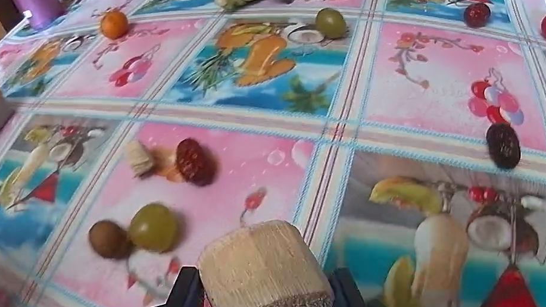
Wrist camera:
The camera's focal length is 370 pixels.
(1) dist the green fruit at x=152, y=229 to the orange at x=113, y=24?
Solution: Around 27cm.
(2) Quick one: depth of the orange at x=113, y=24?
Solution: Around 34cm.
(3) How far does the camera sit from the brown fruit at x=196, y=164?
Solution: Around 20cm.
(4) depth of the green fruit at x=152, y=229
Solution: Around 17cm.
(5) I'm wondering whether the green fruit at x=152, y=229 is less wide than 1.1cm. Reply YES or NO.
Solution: NO.
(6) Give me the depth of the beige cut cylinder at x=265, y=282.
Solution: Around 10cm.
